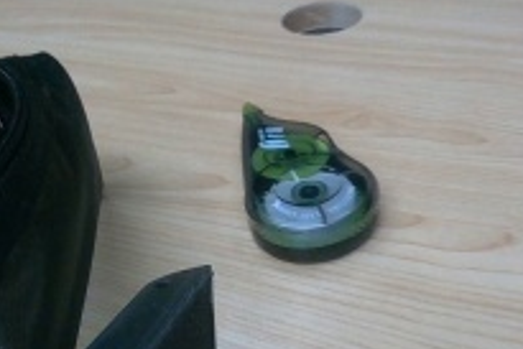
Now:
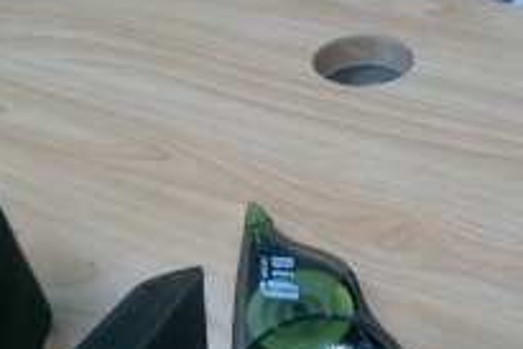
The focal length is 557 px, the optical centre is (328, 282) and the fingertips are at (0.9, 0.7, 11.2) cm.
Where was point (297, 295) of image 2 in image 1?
[288, 146]
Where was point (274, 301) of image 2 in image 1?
[271, 151]
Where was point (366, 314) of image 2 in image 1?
[339, 150]
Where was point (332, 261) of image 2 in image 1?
[312, 128]
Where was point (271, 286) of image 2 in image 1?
[268, 143]
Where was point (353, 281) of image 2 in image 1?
[326, 137]
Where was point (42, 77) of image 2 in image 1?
[60, 51]
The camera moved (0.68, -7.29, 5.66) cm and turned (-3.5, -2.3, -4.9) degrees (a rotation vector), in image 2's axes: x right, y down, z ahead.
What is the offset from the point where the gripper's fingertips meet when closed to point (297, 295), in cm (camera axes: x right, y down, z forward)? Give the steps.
Match in image 1: (288, 146)
Lens distortion: small
Without the rotation = (288, 146) rotated by (3.5, 2.3, 4.9) degrees = (323, 108)
Parallax in y = 108 - 295 = -187 px
Pixels from centre = 108 - 282 = -174 px
Depth = (focal length * move down - pixels from centre * move ahead) / parallax = (557 * (-7.29) - (-174) * 5.66) / (-187) = (-4060.53 - (-984.84)) / (-187) = -3075.69 / (-187) = 16.4 cm
Right of the camera = (x - centre x) * depth / focal length = (297 - 328) * 16.4 / 557 = -0.9 cm
Down from the camera = (y - centre y) * depth / focal length = (295 - 282) * 16.4 / 557 = 0.4 cm
Offset = (right, down, depth) - fingertips = (-0.9, 0.4, 16.4) - (0.9, 0.7, 11.2) = (-1.8, -0.3, 5.2) cm
If I closed now, would that point be between the fingertips? no
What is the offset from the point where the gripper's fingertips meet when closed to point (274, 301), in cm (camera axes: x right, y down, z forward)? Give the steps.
Match in image 1: (271, 151)
Lens distortion: small
Without the rotation = (271, 151) rotated by (3.5, 2.3, 4.9) degrees = (306, 111)
Parallax in y = 111 - 301 = -190 px
Pixels from centre = 111 - 282 = -171 px
Depth = (focal length * move down - pixels from centre * move ahead) / parallax = (557 * (-7.29) - (-171) * 5.66) / (-190) = (-4060.53 - (-967.86)) / (-190) = -3092.67 / (-190) = 16.3 cm
Right of the camera = (x - centre x) * depth / focal length = (274 - 328) * 16.3 / 557 = -1.6 cm
Down from the camera = (y - centre y) * depth / focal length = (301 - 282) * 16.3 / 557 = 0.6 cm
Offset = (right, down, depth) - fingertips = (-1.6, 0.6, 16.3) - (0.9, 0.7, 11.2) = (-2.5, -0.1, 5.1) cm
If I closed now, would that point be between the fingertips? no
